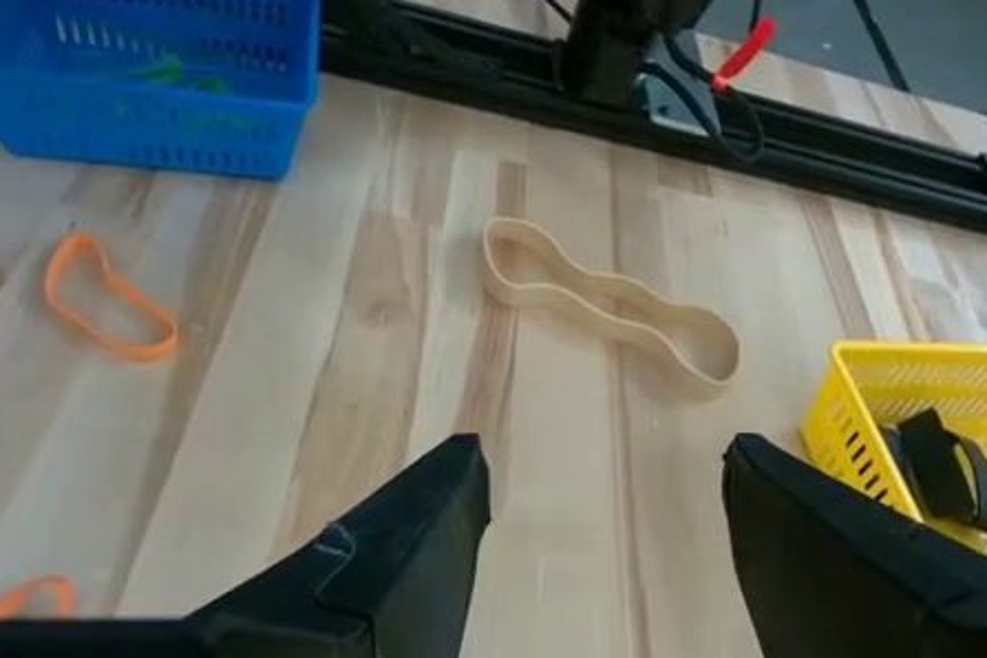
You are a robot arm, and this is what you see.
Sideways adjustment for the blue basket located at column 45, row 18 in metres?
Answer:
0.280 left
Is the blue basket located at column 45, row 18 still farther away than 0.6m along the line the tool tip is pointing? Reply YES or NO.
Answer:
NO
For the blue basket located at column 45, row 18, give the up-or-down offset from the gripper's boresight in the wrist image. Give it in metres.
Answer:
0.087 up
